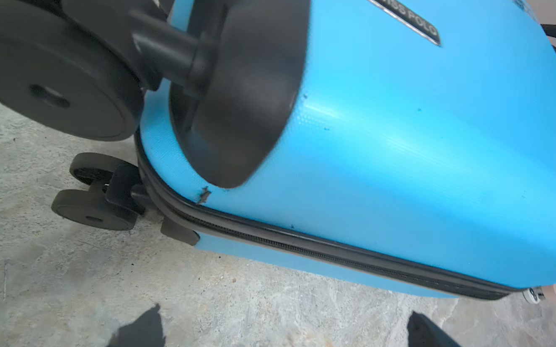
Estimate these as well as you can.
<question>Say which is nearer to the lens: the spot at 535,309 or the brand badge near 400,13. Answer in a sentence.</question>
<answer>Measured from the camera, the closer of the spot at 535,309 and the brand badge near 400,13 is the brand badge near 400,13.</answer>
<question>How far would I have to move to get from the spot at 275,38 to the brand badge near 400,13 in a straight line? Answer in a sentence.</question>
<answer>Taking depth into account, the spot at 275,38 and the brand badge near 400,13 are 3.5 in apart.</answer>
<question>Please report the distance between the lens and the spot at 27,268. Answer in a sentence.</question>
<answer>From the viewpoint of this photo, the spot at 27,268 is 8.8 in away.</answer>
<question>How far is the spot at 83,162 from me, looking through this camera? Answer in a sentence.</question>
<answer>Relative to the camera, the spot at 83,162 sits at a depth of 9.3 in.</answer>
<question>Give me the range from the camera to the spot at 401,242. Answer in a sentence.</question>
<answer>In camera coordinates, the spot at 401,242 has a depth of 6.5 in.</answer>
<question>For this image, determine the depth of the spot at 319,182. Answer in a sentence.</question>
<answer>The distance from the camera to the spot at 319,182 is 4.8 in.</answer>
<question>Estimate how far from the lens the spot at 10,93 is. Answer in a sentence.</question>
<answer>Relative to the camera, the spot at 10,93 sits at a depth of 4.0 in.</answer>
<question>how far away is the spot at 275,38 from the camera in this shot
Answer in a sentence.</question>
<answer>The spot at 275,38 lies at roughly 3.8 in from the camera.</answer>
